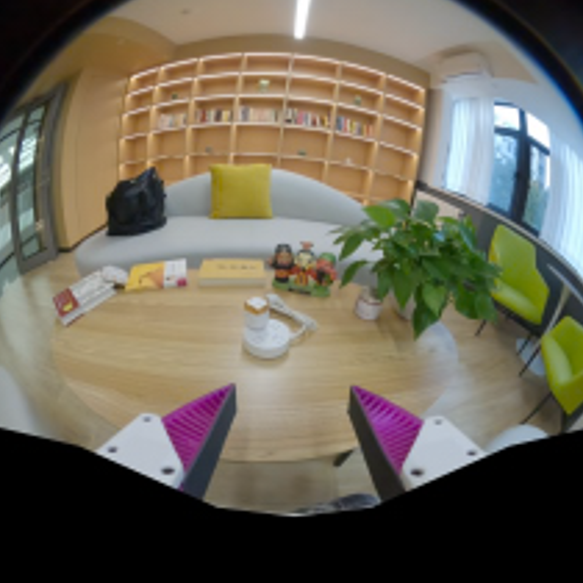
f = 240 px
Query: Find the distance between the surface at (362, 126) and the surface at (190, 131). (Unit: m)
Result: Around 2.08 m, point to point.
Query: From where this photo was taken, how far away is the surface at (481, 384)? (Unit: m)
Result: About 0.99 m.
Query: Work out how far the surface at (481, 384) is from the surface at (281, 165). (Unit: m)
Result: roughly 2.90 m
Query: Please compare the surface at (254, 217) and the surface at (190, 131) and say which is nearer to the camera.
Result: I'd say the surface at (254, 217).
